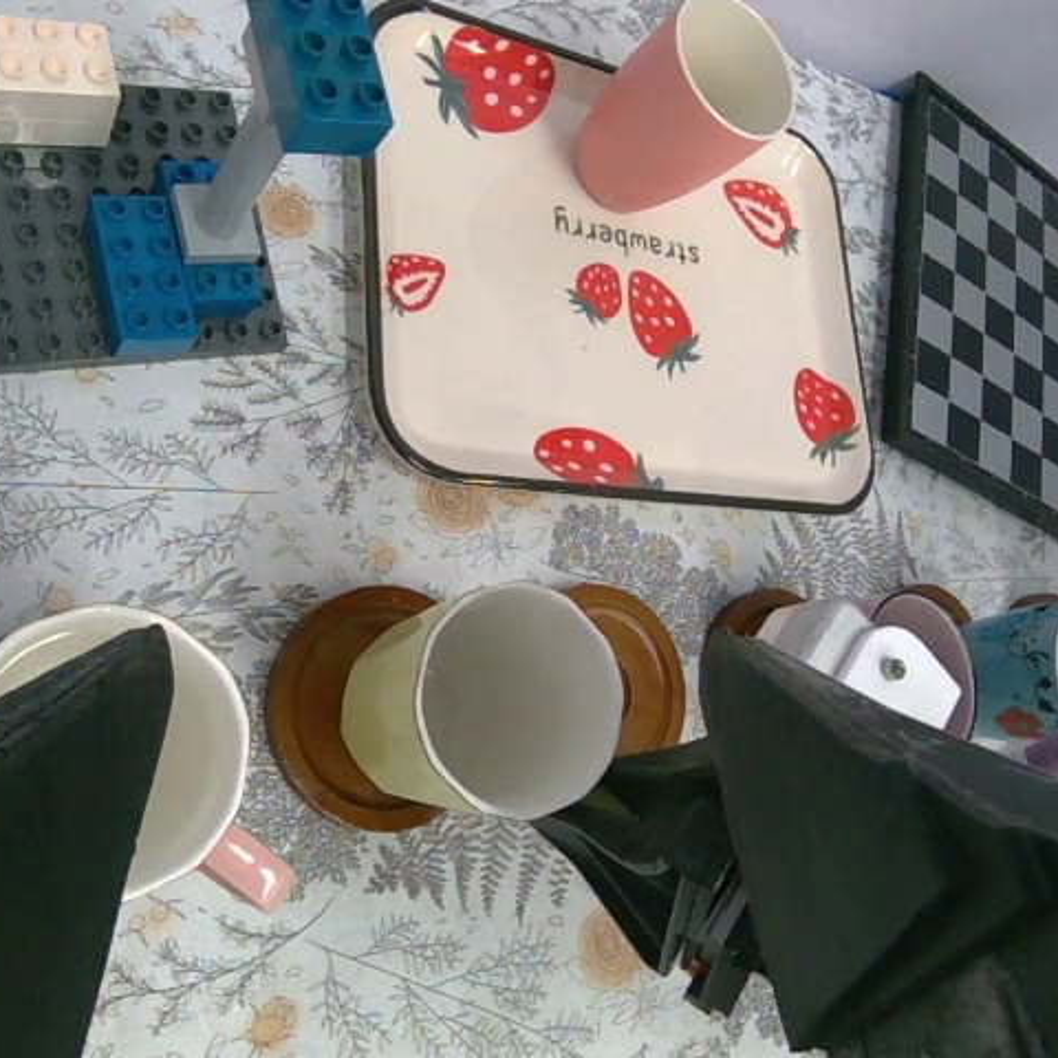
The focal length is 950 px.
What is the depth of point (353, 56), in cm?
29.7
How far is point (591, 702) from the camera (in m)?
0.355
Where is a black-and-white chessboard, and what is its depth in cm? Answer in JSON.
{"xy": [1019, 331], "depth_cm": 71.7}
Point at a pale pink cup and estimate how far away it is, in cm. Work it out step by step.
Location: (695, 104)
Opposite edges: (629, 59), (733, 163)
Span in the image = sqrt((733 - 629)^2 + (163 - 59)^2) = 147 px
True span: about 7.7 cm
Distance = focal length * true span / span in the image = 950 * 7.7 / 147 = 49.8 cm
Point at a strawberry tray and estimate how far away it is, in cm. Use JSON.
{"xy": [618, 358], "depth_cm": 54.2}
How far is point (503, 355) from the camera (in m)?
0.503
